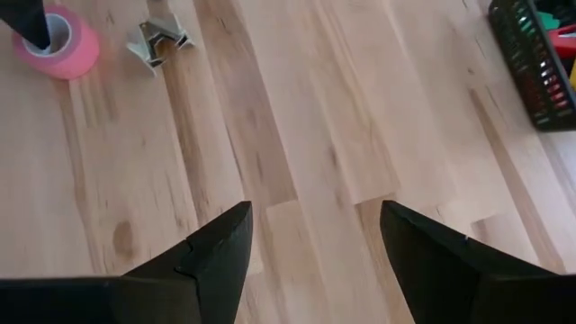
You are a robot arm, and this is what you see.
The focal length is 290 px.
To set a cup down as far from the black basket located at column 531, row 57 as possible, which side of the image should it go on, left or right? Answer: left
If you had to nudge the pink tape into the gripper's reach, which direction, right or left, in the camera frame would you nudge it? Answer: right
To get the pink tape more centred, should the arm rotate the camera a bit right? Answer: no
